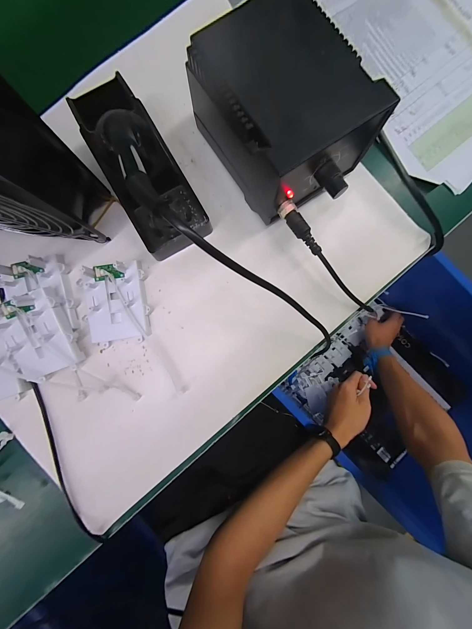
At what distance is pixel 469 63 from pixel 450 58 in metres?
0.022

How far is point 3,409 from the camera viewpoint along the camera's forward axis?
0.250 m

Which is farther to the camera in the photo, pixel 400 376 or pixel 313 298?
pixel 400 376

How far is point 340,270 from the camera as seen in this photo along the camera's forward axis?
272mm

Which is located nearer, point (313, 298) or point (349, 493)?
point (313, 298)

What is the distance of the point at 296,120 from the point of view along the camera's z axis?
6.96 inches

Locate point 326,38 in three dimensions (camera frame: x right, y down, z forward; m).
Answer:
(0.071, -0.217, 0.185)

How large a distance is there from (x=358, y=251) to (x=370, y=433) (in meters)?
0.624

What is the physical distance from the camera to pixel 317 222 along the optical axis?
26.9cm

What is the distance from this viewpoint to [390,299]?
65.6cm

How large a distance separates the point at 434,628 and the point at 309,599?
0.456ft

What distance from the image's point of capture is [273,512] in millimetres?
315

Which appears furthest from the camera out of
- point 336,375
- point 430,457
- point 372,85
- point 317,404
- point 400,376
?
point 336,375

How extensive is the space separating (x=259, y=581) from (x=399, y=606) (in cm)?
18.0

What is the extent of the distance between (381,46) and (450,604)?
1.807 feet

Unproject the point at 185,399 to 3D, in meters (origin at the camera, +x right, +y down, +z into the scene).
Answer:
(-0.056, 0.093, 0.259)

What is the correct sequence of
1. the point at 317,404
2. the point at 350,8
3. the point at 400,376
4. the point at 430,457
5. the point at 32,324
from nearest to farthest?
the point at 32,324
the point at 350,8
the point at 430,457
the point at 400,376
the point at 317,404

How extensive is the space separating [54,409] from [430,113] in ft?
1.743

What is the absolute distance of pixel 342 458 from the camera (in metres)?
0.429

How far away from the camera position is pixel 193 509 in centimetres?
38.0

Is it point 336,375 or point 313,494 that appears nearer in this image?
point 313,494

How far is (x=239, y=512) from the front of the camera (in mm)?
314

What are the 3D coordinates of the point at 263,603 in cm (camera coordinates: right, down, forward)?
(3.4, 36.2, 29.5)
